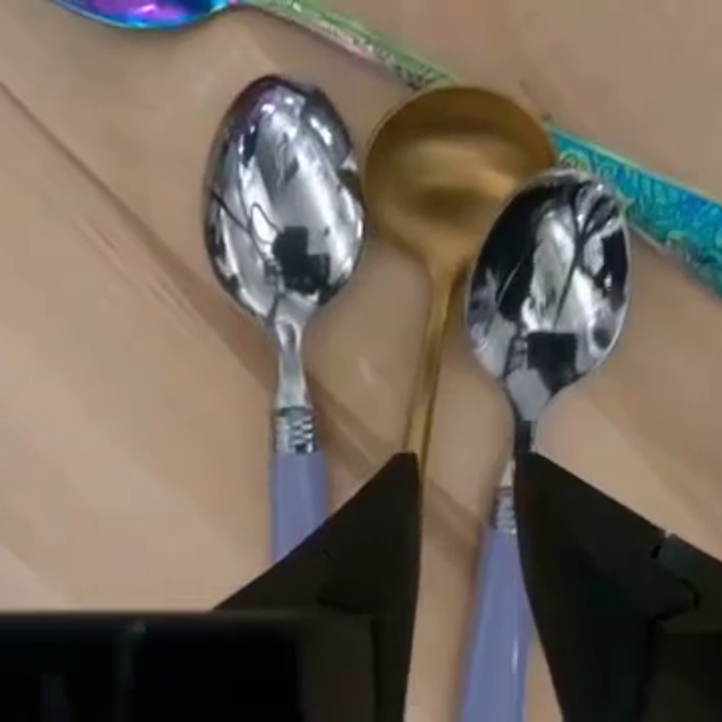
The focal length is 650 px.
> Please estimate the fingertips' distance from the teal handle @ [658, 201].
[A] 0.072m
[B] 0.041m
A
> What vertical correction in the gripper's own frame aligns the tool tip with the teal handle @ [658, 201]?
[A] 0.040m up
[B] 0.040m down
A
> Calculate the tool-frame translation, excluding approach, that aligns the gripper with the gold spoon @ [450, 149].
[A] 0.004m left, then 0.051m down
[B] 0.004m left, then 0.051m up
B
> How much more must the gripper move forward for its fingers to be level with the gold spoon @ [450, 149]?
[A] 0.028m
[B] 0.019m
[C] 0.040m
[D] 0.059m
C
